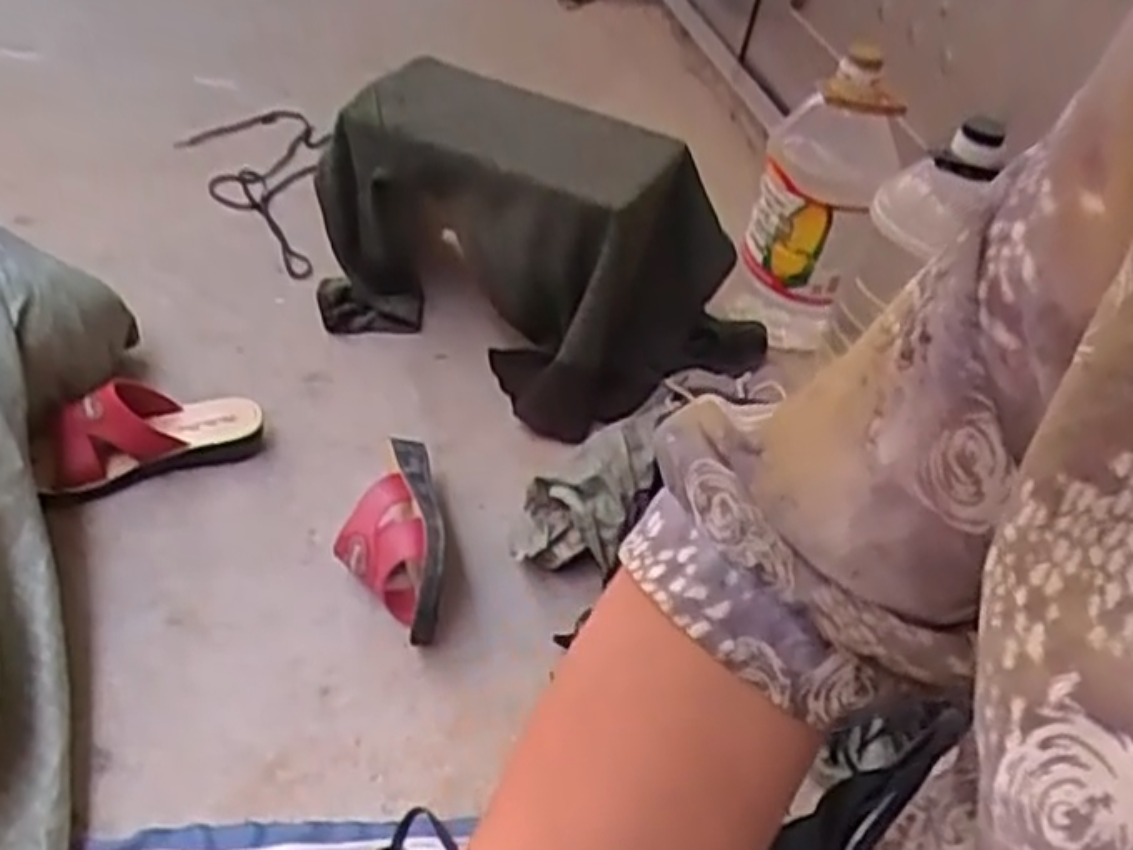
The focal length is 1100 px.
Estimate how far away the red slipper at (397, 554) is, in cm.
101.9
